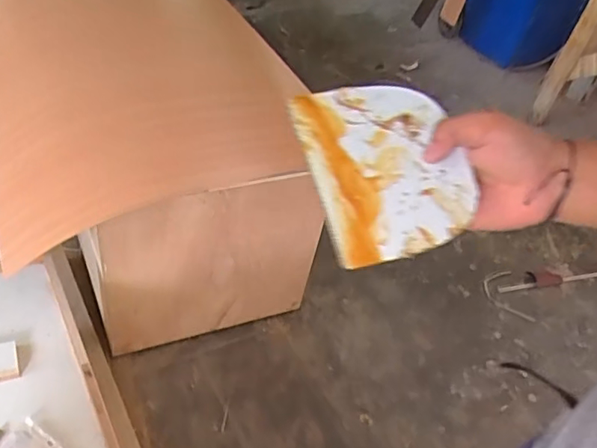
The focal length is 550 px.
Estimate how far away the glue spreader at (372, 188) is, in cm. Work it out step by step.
Edges: (352, 86), (409, 257)
True size ≈ 13.6 cm
Size in pixels = sqrt((409 - 352)^2 + (257 - 86)^2) = 180 px
Distance = focal length * true size / size in pixels = 550 * 13.6 / 180 = 41.6 cm
